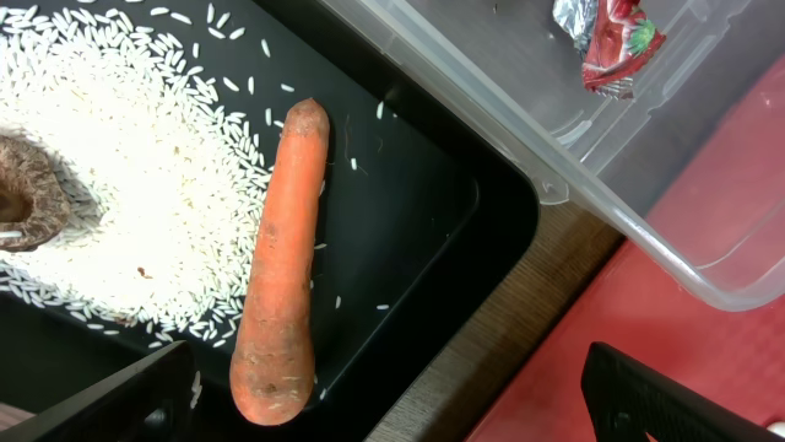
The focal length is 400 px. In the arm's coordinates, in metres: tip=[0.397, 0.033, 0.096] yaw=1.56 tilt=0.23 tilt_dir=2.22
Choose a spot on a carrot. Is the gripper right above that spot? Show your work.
Carrot: pixel (271, 373)
Spot straight below the gripper: (353, 225)
Offset right in the image ≈ -0.039 m
Offset up in the image ≈ -0.054 m
Image right, in the arm's axes = (cos(yaw), sin(yaw)) = (cos(1.56), sin(1.56)) = (0.011, 1.000)
Image up, in the arm's axes = (-sin(yaw), cos(yaw)) = (-1.000, 0.011)
Move = offset right × image right + offset up × image up = -0.039 × (0.011, 1.000) + (-0.054) × (-1.000, 0.011) = (0.054, -0.040) m
Goal = tip + move = (0.397, 0.033) + (0.054, -0.040) = (0.451, -0.007) m
Distance to move = √(0.054² + (-0.040)²) = 0.067 m
Lined up (within 0.02 m)? 0.067 ≥ 0.02, so no
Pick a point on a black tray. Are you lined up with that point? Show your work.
Black tray: pixel (429, 215)
Spot straight below the gripper: (353, 225)
Offset right in the image ≈ 0.037 m
Offset up in the image ≈ 0.003 m
Image right, in the arm's axes = (cos(yaw), sin(yaw)) = (cos(1.56), sin(1.56)) = (0.011, 1.000)
Image up, in the arm's axes = (-sin(yaw), cos(yaw)) = (-1.000, 0.011)
Move = offset right × image right + offset up × image up = 0.037 × (0.011, 1.000) + 0.003 × (-1.000, 0.011) = (-0.003, 0.037) m
Goal = tip + move = (0.397, 0.033) + (-0.003, 0.037) = (0.394, 0.070) m
Distance to move = √((-0.003)² + 0.037²) = 0.037 m
Lined up (within 0.02 m)? 0.037 ≥ 0.02, so no
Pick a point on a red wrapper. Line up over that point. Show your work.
Red wrapper: pixel (628, 38)
Spot straight below the gripper: (353, 225)
Offset right in the image ≈ 0.108 m
Offset up in the image ≈ 0.083 m
Image right, in the arm's axes = (cos(yaw), sin(yaw)) = (cos(1.56), sin(1.56)) = (0.011, 1.000)
Image up, in the arm's axes = (-sin(yaw), cos(yaw)) = (-1.000, 0.011)
Move = offset right × image right + offset up × image up = 0.108 × (0.011, 1.000) + 0.083 × (-1.000, 0.011) = (-0.082, 0.109) m
Goal = tip + move = (0.397, 0.033) + (-0.082, 0.109) = (0.315, 0.142) m
Distance to move = √((-0.082)² + 0.109²) = 0.136 m
Lined up already (within 0.02 m)? 0.136 ≥ 0.02, so no
